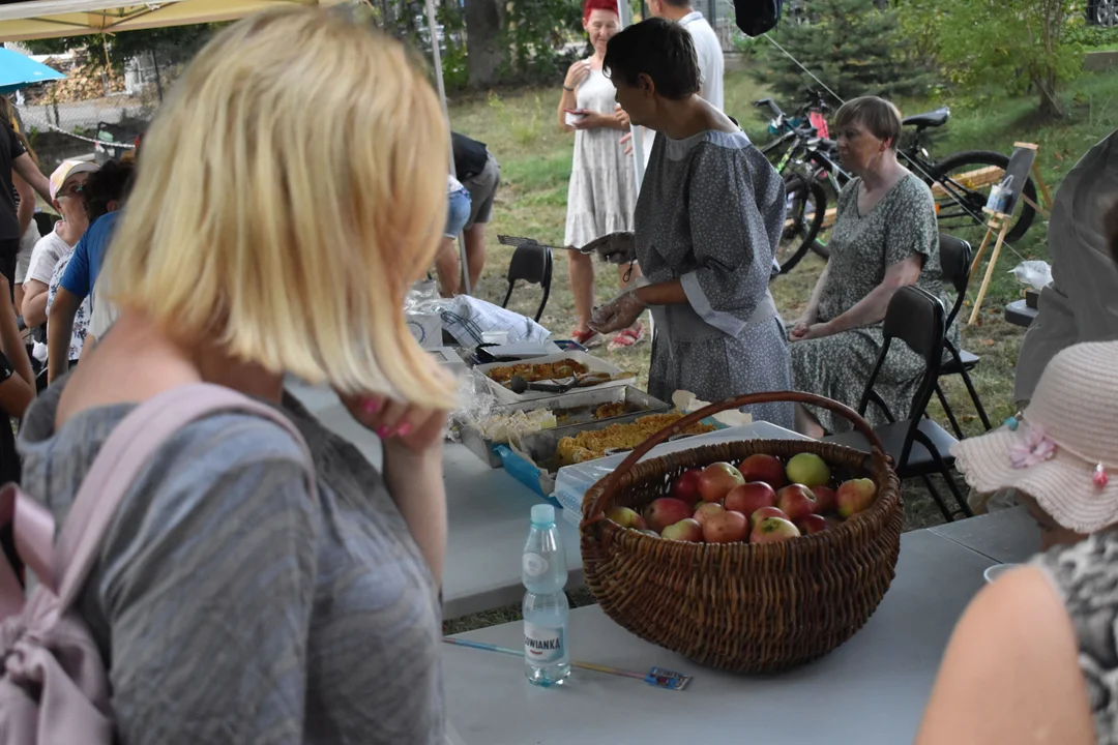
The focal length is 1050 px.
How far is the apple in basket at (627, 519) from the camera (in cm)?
163.1
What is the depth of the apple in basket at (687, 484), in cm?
172.9
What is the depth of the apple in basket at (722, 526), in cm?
156.0
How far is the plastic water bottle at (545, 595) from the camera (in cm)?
153.6
